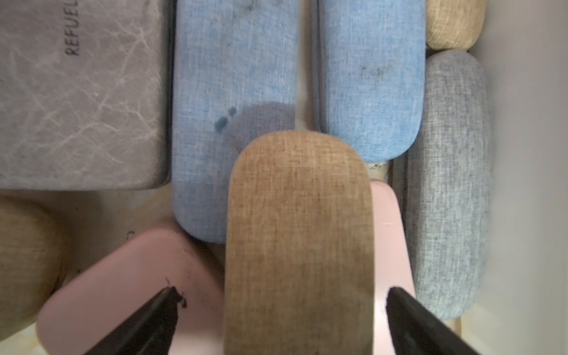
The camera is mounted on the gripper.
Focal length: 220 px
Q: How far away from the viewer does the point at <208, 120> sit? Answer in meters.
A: ~0.095 meters
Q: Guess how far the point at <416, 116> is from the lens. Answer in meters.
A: ~0.126 meters
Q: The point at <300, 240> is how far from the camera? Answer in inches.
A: ~2.9 inches
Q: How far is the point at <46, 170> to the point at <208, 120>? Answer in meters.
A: ~0.063 meters
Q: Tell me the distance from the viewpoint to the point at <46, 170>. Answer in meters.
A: ~0.081 meters
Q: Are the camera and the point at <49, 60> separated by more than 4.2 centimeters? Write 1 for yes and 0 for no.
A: 1
